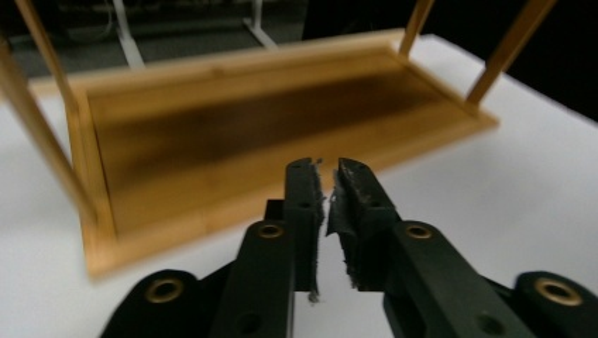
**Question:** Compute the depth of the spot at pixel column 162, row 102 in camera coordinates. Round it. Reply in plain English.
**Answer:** The camera depth at the spot at pixel column 162, row 102 is 33 centimeters.

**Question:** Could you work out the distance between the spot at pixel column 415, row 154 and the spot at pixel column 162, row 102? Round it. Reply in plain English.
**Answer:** The real-world distance between the spot at pixel column 415, row 154 and the spot at pixel column 162, row 102 is approximately 28 centimeters.

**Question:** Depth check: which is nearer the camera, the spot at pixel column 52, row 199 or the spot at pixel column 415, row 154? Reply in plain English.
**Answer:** Between the spot at pixel column 52, row 199 and the spot at pixel column 415, row 154, the one that comes first in depth is the spot at pixel column 52, row 199.

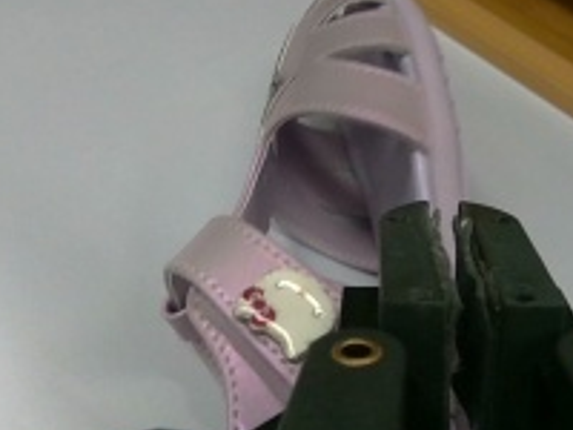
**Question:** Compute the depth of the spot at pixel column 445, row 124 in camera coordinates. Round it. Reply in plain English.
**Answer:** The camera depth at the spot at pixel column 445, row 124 is 13 centimeters.

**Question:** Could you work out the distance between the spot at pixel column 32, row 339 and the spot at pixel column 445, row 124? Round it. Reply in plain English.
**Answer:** The real-world distance between the spot at pixel column 32, row 339 and the spot at pixel column 445, row 124 is approximately 12 centimeters.

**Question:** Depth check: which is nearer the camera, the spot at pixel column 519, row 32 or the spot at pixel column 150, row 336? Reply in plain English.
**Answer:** Between the spot at pixel column 519, row 32 and the spot at pixel column 150, row 336, the one that comes first in depth is the spot at pixel column 150, row 336.

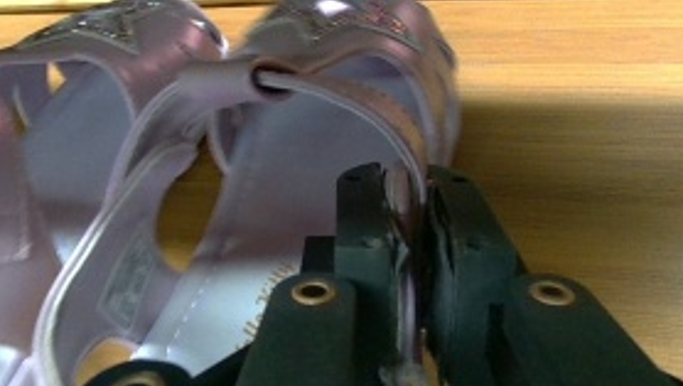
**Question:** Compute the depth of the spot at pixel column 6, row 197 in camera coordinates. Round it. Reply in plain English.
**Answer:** The camera depth at the spot at pixel column 6, row 197 is 9 centimeters.

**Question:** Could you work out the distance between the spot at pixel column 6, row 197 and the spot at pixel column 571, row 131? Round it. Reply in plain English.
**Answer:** The real-world distance between the spot at pixel column 6, row 197 and the spot at pixel column 571, row 131 is approximately 15 centimeters.

